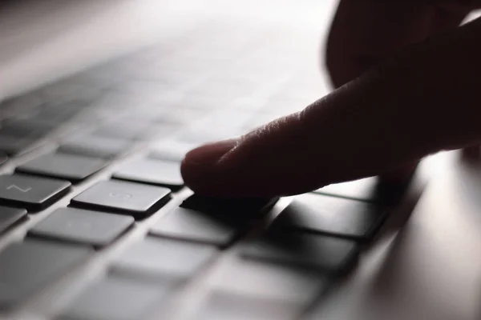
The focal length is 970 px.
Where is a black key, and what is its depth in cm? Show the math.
Position in the image: (333, 216)
Opposite edges: (280, 213), (384, 219)
Apparent size = sqrt((384 - 280)**2 + (219 - 213)**2) = 104 px
Physical size ~ 1.5 cm
Distance = focal length * physical size / apparent size = 970 * 1.5 / 104 = 14.0 cm
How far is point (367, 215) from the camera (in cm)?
14.0
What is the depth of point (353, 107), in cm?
14.4
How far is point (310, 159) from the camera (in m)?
0.146
